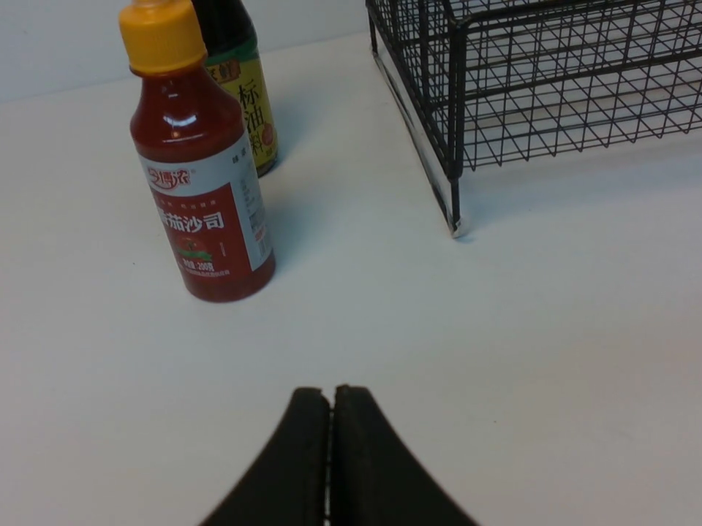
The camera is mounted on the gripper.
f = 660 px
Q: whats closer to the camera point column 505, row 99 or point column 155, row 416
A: Point column 155, row 416
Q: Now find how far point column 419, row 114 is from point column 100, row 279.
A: Approximately 0.226 meters
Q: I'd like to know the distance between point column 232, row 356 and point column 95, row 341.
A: Approximately 0.081 meters
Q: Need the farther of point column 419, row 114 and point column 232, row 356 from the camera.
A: Point column 419, row 114
